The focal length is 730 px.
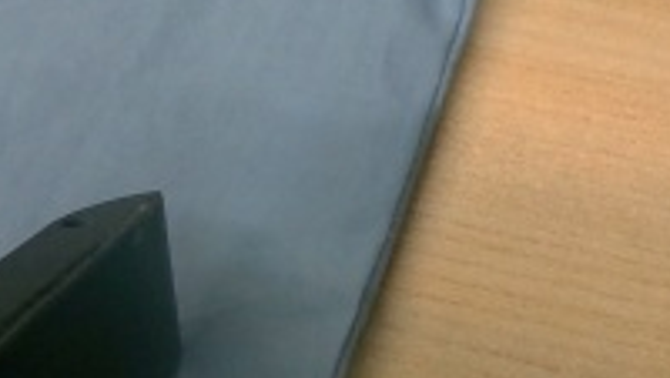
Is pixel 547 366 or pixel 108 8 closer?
pixel 547 366

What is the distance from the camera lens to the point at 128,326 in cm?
8.0

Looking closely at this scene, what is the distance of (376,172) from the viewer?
11.0 centimetres

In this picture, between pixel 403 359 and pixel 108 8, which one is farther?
pixel 108 8

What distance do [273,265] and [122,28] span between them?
5.2cm

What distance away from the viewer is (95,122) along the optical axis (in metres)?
0.122

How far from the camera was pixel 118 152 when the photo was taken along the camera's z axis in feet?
0.389

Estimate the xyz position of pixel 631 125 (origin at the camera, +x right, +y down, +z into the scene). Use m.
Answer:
(0.047, -0.010, 0.108)

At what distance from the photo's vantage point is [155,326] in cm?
8.5

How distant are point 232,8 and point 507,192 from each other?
0.057m

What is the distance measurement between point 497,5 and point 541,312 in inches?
2.15

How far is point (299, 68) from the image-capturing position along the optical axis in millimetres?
120

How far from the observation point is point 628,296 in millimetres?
97

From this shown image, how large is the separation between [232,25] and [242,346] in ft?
0.179

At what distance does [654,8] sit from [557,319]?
5.8 centimetres

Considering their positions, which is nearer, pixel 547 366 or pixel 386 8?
pixel 547 366

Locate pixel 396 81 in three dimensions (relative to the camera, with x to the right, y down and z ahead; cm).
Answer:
(1.0, -1.7, 11.6)

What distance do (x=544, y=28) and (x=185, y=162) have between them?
0.062 meters

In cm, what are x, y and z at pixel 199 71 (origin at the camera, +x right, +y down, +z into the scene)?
(-2.1, -1.9, 12.3)

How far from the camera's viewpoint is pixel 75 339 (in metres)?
0.071

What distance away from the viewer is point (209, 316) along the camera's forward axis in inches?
4.14
